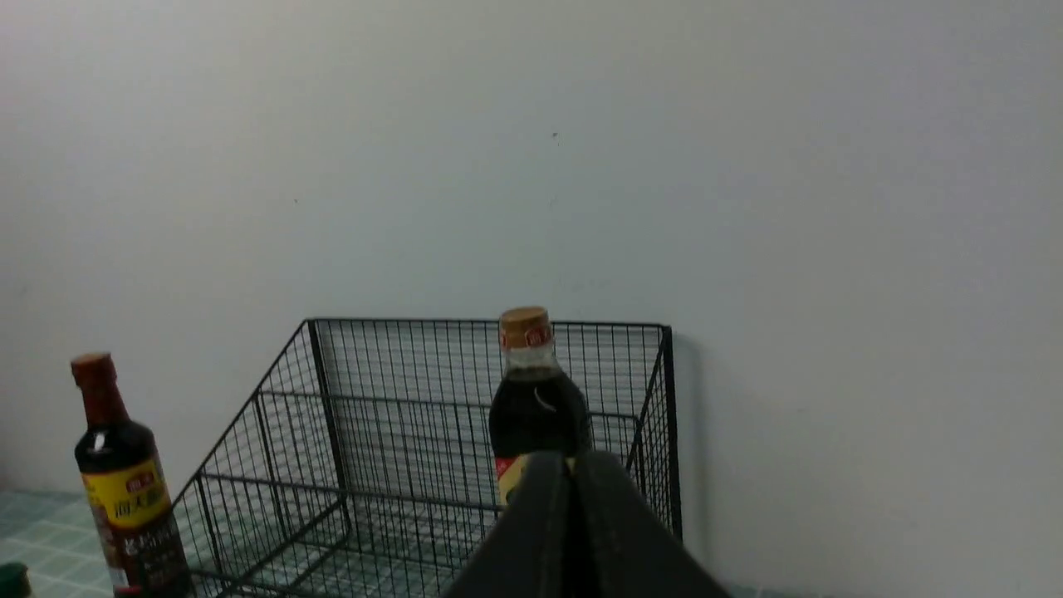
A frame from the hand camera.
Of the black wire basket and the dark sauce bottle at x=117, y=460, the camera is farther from the black wire basket.
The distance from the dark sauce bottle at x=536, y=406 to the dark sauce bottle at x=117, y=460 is 0.28 m.
